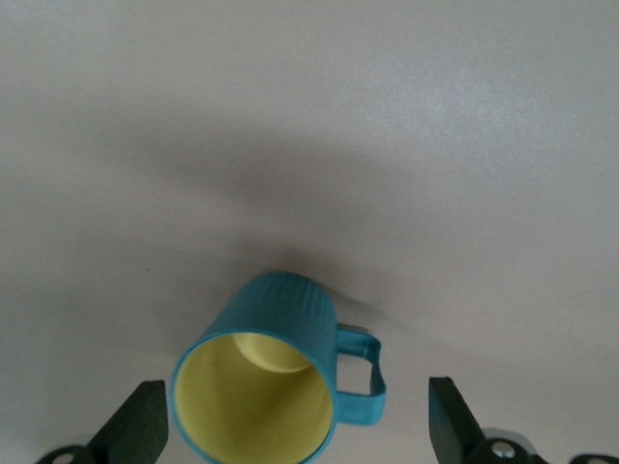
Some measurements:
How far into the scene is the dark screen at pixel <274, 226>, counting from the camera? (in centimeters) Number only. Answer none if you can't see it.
none

At which pixel can you see the cup, and how far away, in centimeters? Answer none if you can't see it.
<269, 391>, 29.1 centimetres

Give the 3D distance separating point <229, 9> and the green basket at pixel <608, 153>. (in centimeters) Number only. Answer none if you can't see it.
none

